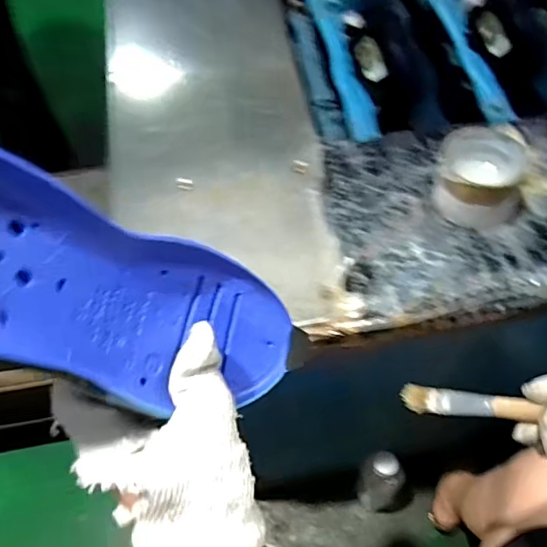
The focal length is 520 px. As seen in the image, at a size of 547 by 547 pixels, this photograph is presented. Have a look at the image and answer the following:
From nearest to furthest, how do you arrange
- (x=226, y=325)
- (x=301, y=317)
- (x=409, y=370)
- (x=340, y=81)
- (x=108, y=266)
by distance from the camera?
(x=108, y=266)
(x=226, y=325)
(x=301, y=317)
(x=340, y=81)
(x=409, y=370)

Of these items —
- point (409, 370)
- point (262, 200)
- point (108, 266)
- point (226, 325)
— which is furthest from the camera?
point (409, 370)

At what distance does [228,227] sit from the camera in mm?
530

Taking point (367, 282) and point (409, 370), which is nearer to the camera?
point (367, 282)

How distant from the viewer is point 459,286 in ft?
1.514

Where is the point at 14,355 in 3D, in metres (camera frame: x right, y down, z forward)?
(-0.094, 0.032, 0.202)

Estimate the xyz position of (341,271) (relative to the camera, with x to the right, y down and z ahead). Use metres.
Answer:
(0.067, 0.001, 0.492)

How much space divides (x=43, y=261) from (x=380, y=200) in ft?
1.247

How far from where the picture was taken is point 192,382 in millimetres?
248

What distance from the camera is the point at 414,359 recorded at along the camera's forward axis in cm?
82.4

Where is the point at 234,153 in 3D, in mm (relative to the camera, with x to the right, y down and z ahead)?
(-37, -123, 591)

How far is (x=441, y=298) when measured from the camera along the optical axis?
0.457 m

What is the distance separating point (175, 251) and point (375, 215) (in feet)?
0.999

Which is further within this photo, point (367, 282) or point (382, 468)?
point (382, 468)

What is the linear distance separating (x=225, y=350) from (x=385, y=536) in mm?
776

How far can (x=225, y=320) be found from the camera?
11.39 inches

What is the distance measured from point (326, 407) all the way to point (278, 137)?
1.861 feet

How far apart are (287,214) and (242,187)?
6.1 cm

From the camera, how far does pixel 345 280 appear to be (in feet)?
1.598

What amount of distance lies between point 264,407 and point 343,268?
0.568 m

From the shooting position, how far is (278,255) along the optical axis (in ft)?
1.683

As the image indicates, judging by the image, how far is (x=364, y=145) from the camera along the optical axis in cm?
58.0

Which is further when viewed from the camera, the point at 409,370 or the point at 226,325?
the point at 409,370
